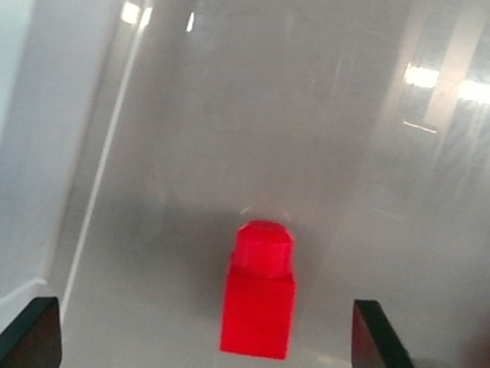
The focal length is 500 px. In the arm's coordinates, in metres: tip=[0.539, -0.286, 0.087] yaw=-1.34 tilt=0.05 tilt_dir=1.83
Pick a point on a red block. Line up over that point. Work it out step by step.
Red block: pixel (261, 286)
Where the gripper would land: (226, 247)
Gap right in the picture ≈ 0.017 m
Gap up in the picture ≈ -0.007 m
Picture right, in the arm's axes = (cos(yaw), sin(yaw)) = (cos(-1.34), sin(-1.34)) = (0.229, -0.973)
Picture up, in the arm's axes = (-sin(yaw), cos(yaw)) = (0.973, 0.229)
Move = gap right × picture right + gap up × picture up = 0.017 × (0.229, -0.973) + (-0.007) × (0.973, 0.229) = (-0.003, -0.018) m
New position = tip + move = (0.539, -0.286) + (-0.003, -0.018) = (0.536, -0.304) m
Distance to move = √((-0.003)² + (-0.018)²) = 0.018 m
Lined up to begin with (within 0.02 m)? 0.018 < 0.02, so yes
